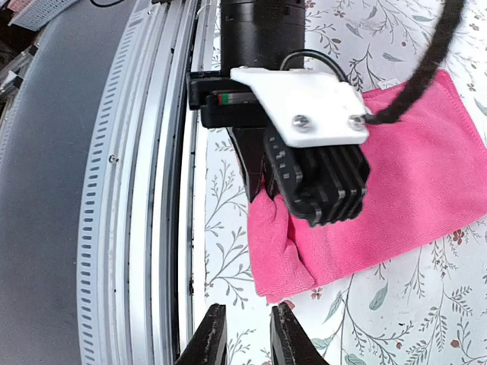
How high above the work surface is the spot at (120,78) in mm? about 0mm
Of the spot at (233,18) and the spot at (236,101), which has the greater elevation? the spot at (233,18)
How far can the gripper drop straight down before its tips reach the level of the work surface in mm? about 123mm
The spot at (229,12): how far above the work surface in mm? about 132mm
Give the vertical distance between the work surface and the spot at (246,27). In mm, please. about 126mm
